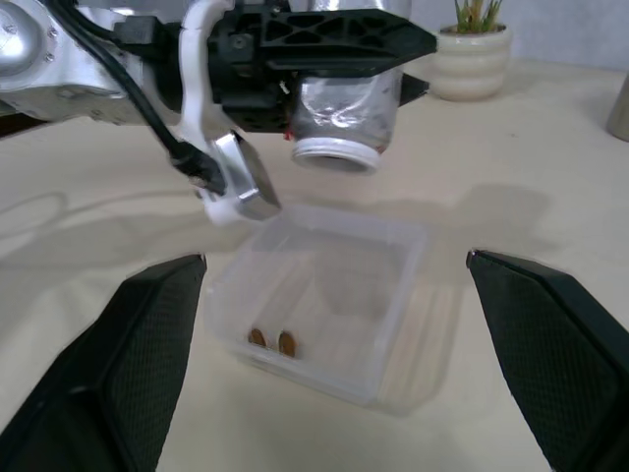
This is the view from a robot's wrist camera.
Input: Depth comparison between the upended jar seen at (344, 112) and pixel (576, 327): which is farther?
Output: upended jar seen at (344, 112)
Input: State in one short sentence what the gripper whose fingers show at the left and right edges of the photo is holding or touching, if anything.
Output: That gripper isn't holding or touching anything.
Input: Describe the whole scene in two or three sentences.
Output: A robot arm with a black gripper holds a clear container upside down above a pale tabletop. Near it on the table is an open, translucent plastic box with two small brown items inside. A plant in a ribbed, cream-coloured pot stands in the background, and two dark gripper fingers frame the view at the left and right.
Input: What's the range from the camera to the box seen at (325, 314) in mm?
Output: 252
Input: Quick check: how far is pixel (310, 98) from the upended jar seen at (344, 112) in mm?
Output: 16
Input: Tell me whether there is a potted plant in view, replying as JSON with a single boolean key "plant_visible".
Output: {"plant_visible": true}
Input: Which is the more faraway one, pixel (422, 437) or pixel (527, 356)?
Output: pixel (422, 437)
